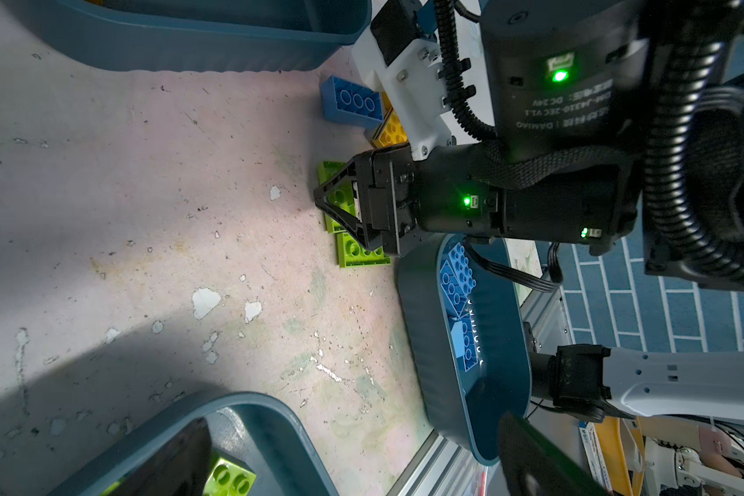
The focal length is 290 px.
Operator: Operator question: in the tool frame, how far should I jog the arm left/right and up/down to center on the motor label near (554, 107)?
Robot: right: 8.0cm, then up: 8.4cm
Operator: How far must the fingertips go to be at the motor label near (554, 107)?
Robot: approximately 13.4cm
